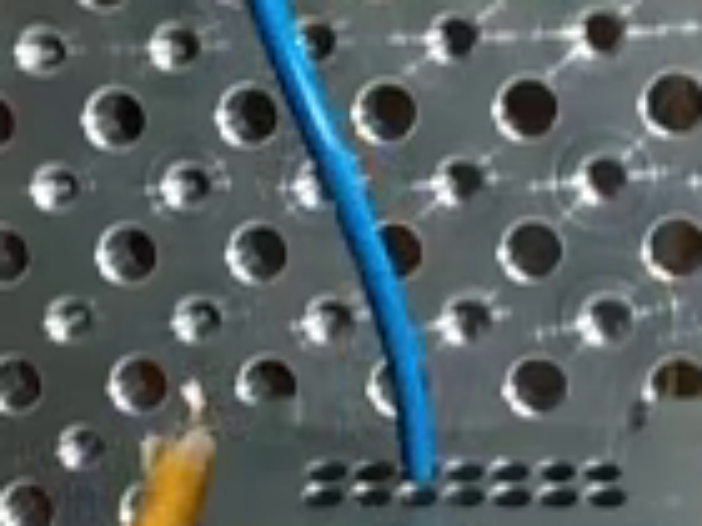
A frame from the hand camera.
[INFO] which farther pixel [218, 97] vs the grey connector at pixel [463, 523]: pixel [218, 97]
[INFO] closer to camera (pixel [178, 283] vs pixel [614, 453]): pixel [614, 453]
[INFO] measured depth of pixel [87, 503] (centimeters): 23.4
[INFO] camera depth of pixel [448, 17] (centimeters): 20.8
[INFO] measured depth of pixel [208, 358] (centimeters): 22.5
